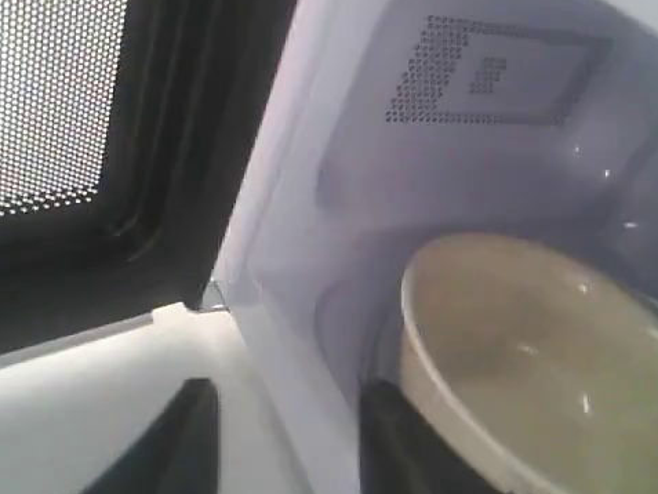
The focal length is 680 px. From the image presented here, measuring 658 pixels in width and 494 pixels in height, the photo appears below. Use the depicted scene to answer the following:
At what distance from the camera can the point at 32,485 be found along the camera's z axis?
249mm

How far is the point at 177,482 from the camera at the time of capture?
0.08 m

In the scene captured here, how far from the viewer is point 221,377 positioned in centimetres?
32.1

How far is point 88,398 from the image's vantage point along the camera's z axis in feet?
0.95

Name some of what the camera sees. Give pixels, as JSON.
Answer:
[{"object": "bowl", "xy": [548, 363]}]

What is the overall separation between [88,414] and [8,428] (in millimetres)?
32

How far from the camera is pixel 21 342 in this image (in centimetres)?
29.4

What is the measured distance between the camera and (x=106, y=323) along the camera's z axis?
12.60 inches

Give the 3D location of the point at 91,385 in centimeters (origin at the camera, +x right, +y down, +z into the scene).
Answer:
(-10.5, 6.1, 29.4)

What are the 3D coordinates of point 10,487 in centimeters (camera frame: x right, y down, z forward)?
(-11.7, 8.8, 24.4)

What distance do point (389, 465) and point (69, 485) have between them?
0.21 m

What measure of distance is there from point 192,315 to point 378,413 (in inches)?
10.09

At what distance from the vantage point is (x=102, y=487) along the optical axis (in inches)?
3.10

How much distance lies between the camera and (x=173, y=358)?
32.2 cm
